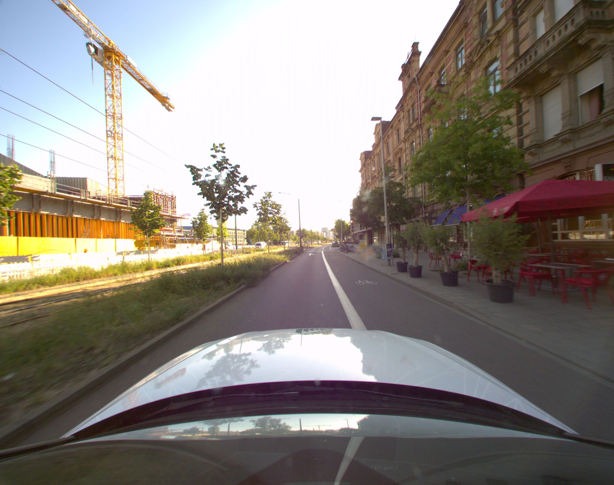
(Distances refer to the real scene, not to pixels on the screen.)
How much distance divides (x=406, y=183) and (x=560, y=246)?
23.5 feet

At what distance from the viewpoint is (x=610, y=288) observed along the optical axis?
17.4 feet

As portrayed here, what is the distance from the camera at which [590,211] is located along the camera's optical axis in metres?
6.54

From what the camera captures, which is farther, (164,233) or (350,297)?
(164,233)

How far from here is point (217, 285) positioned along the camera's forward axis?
24.8 ft

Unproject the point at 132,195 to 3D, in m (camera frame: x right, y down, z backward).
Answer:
(-35.82, -8.95, -45.92)

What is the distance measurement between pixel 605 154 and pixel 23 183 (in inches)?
947

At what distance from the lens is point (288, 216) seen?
29.5 meters

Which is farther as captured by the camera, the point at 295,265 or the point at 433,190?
the point at 295,265

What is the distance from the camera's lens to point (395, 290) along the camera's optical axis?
731 centimetres

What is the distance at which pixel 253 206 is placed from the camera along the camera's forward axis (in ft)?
62.6

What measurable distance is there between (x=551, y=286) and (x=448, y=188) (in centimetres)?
461

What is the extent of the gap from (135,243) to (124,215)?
5.02 meters

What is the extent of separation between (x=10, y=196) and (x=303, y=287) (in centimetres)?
1356

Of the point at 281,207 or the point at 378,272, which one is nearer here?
the point at 378,272

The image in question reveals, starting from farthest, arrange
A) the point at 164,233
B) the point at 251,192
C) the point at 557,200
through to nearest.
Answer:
the point at 164,233
the point at 251,192
the point at 557,200

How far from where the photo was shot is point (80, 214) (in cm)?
2805

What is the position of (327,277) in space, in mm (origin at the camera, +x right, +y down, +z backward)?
(702, 1608, -10281)

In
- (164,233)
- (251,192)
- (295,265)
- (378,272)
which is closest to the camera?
(251,192)

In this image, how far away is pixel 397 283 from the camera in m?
8.60

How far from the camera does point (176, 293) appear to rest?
6.81 m

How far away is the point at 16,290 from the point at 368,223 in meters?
25.9

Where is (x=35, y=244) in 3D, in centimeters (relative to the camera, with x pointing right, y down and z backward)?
(-2090, 25, -1741)
